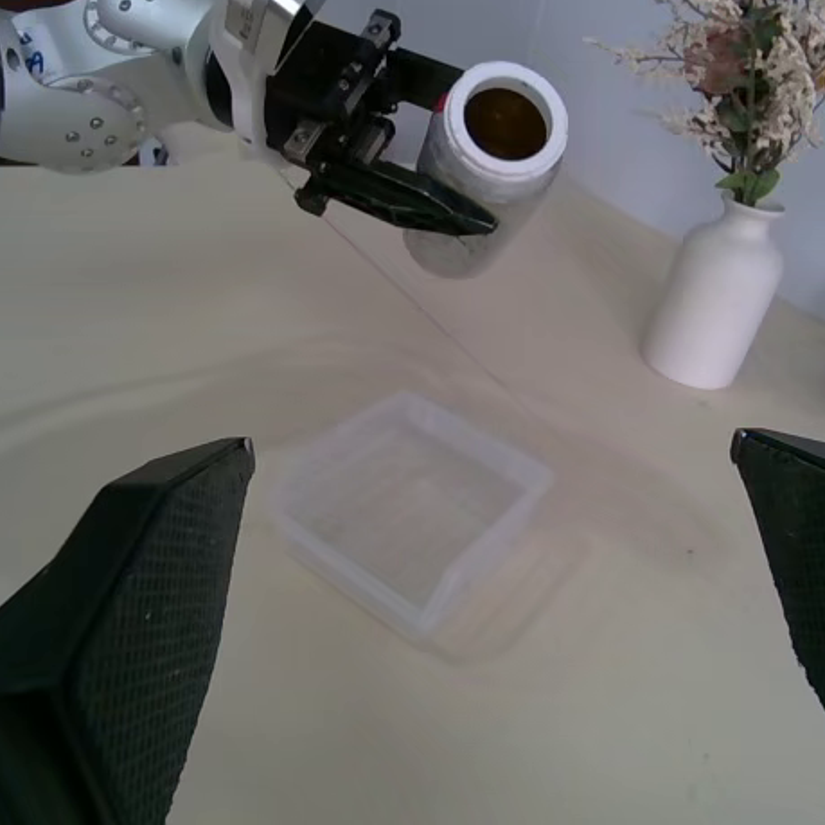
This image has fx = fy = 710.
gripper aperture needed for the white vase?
My estimate is 3.0in.
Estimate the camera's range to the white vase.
Around 21.0in.
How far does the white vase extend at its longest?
5.5in, roughly.
